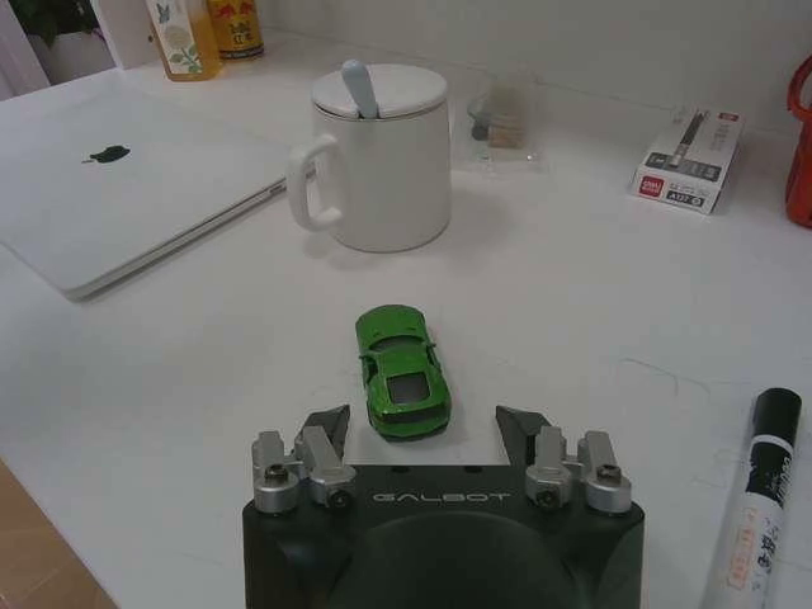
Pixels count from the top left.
I'm about to grab the green toy car. How wide is it (m)? Round it. Just the number.
0.04
How far away from the viewer does the black marker sit (m)? Round it. Just the number.
0.20
Tell me: the small white box or the white mug, which is nearer the camera?
white mug
Camera-to-green toy car range (m)? Round it. Just the number.
0.23
